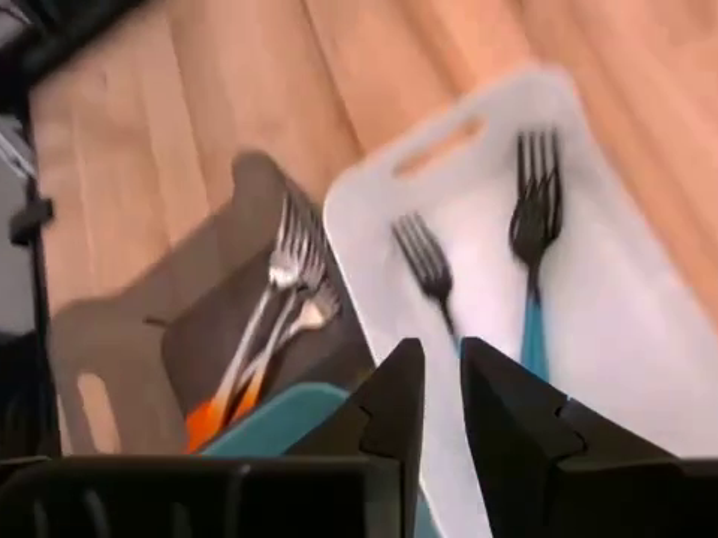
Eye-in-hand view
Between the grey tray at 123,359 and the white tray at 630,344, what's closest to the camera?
I'd say the white tray.
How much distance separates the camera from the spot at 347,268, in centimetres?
It's about 25.3 cm away.
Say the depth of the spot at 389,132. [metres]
Somewhere near 0.351 m.
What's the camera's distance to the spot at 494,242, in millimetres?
Close to 295 mm.
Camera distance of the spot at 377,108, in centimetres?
About 36.0 cm from the camera.
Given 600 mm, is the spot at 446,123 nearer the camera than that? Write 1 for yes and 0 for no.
1
